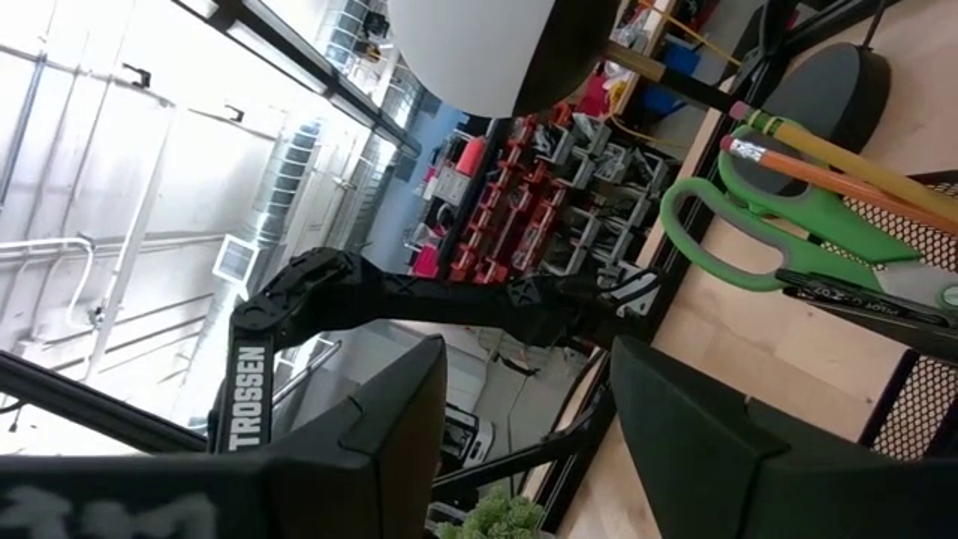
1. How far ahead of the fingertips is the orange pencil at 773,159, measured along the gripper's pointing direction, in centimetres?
12 cm along the approach axis.
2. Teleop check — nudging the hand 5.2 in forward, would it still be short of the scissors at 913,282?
nope
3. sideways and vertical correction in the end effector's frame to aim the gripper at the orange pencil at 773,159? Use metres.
Move 0.12 m to the right and 0.03 m up.
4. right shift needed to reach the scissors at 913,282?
yep
